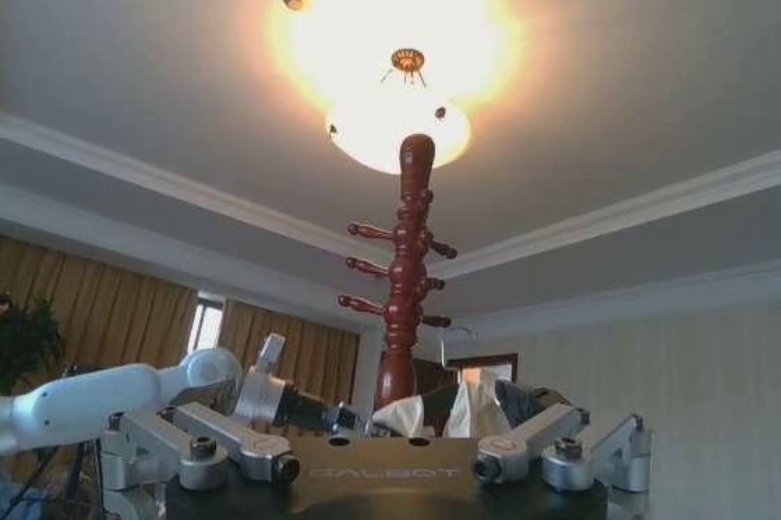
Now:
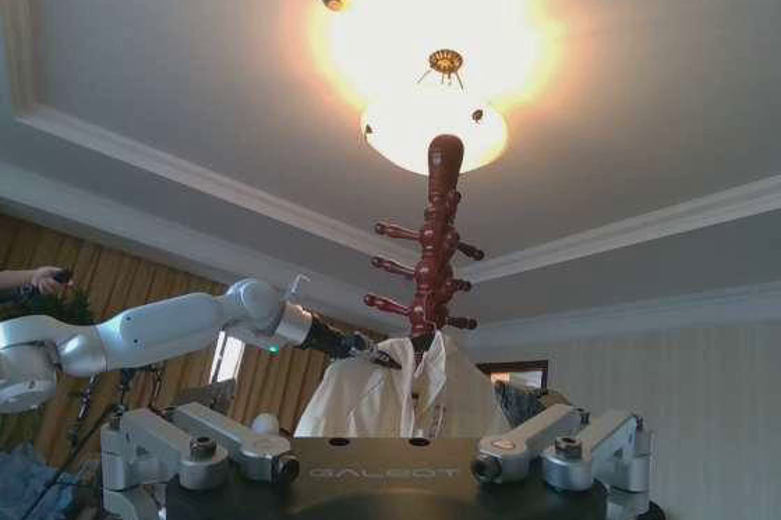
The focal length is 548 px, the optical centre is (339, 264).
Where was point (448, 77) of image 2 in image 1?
[410, 75]
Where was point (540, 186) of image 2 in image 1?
[505, 182]
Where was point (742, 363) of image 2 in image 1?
[702, 349]
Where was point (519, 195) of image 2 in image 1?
[485, 192]
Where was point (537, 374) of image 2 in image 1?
[507, 367]
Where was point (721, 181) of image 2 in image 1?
[678, 174]
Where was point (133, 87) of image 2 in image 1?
[91, 90]
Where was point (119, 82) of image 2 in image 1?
[76, 86]
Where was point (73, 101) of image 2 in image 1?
[29, 105]
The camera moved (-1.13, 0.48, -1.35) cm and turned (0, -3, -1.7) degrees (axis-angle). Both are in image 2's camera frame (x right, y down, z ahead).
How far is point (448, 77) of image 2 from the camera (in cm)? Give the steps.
In image 1: (410, 75)
Lens distortion: small
With the camera's turn undone = (410, 75) rotated by (0, 3, 1.7) degrees = (445, 76)
Disparity in x = 445 − 448 = -3 px, too small to triangulate
Estimated depth ≈ 239.2 cm
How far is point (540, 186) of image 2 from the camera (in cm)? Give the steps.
In image 1: (505, 182)
Lens distortion: small
With the camera's turn undone = (505, 182) rotated by (0, 3, 1.7) degrees = (539, 186)
Disparity in x = 539 − 540 = -1 px, too small to triangulate
Estimated depth ≈ 316.5 cm
